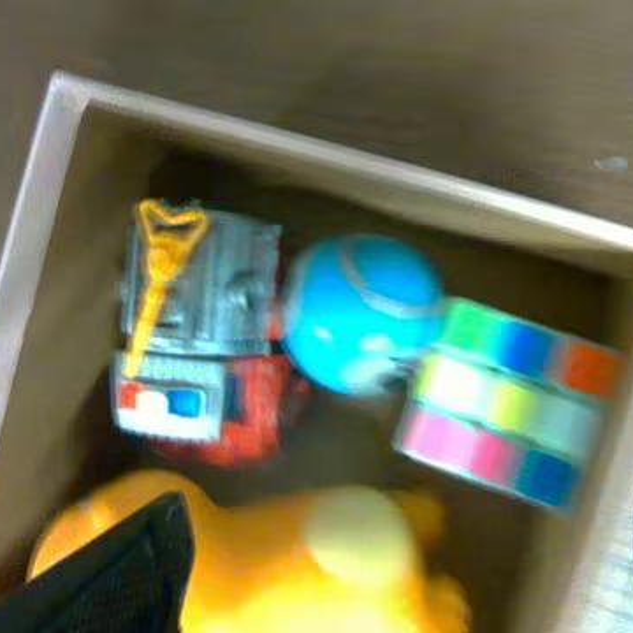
Can you confirm the jaws are lined up with the orange toy located at <306, 568> to within 40 mm? (yes/no) -> no
Find the depth of the orange toy located at <306, 568>. Use mm. No need to be exact. -> Estimated at 181 mm.
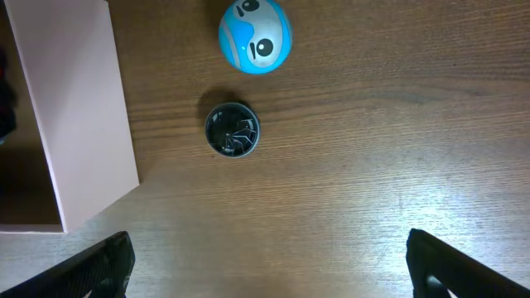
Can you confirm the jaws are lined up with the smooth blue ball located at <254, 27> to within 50 mm? (yes/no) -> no
Find the depth of the smooth blue ball located at <254, 27>. Use mm. No need to be exact. -> Estimated at 192 mm.
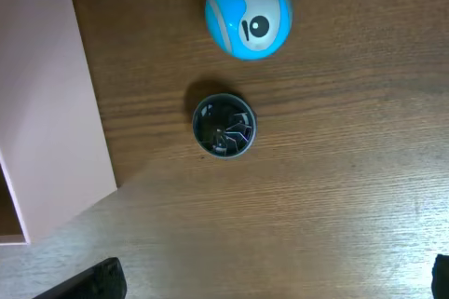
Can you confirm the jaws are lined up with the smooth blue ball located at <249, 20> to within 30 mm? (yes/no) -> no
Find the depth of the smooth blue ball located at <249, 20>. Use mm. No need to be exact. -> Estimated at 188 mm.
